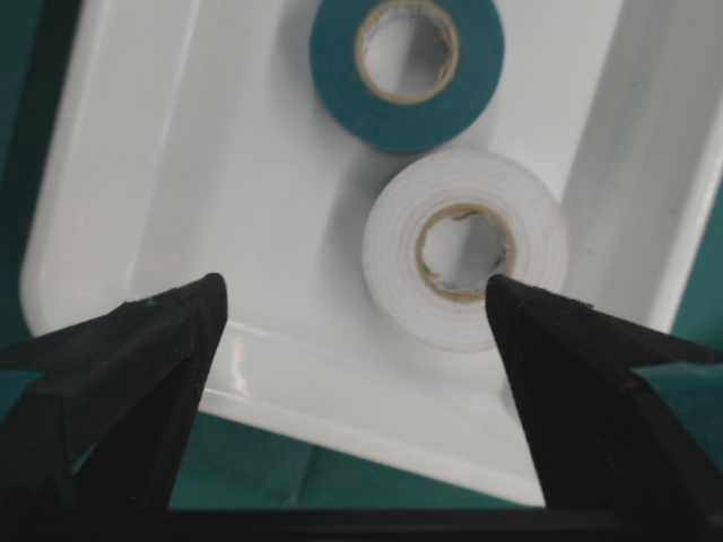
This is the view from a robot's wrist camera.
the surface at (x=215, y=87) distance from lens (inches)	11.3
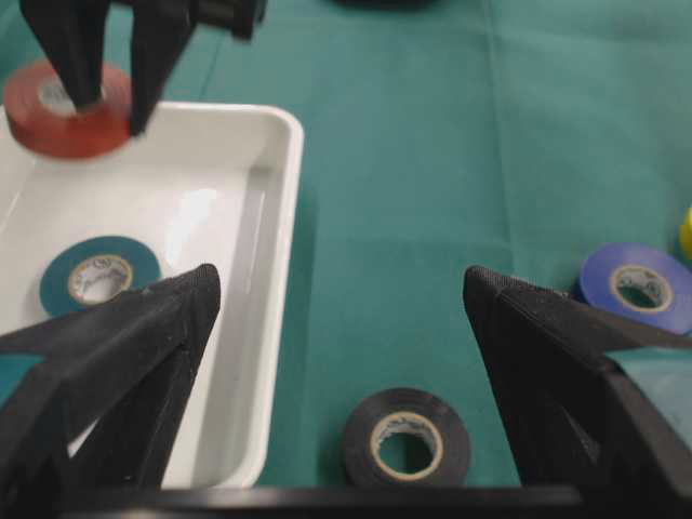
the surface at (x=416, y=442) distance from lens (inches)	14.9
